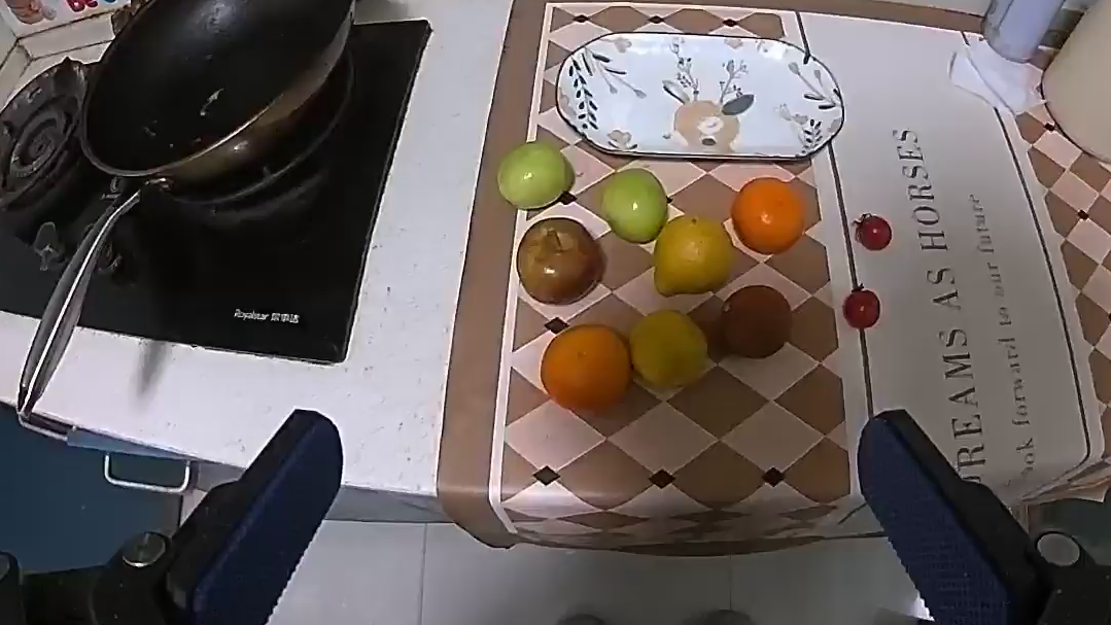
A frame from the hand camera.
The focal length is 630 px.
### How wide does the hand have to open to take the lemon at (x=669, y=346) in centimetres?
approximately 5.5 cm

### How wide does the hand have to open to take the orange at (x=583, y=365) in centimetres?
approximately 6.4 cm

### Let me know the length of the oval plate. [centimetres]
approximately 28.0 cm

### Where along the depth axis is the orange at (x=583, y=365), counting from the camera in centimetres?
approximately 43.4 cm

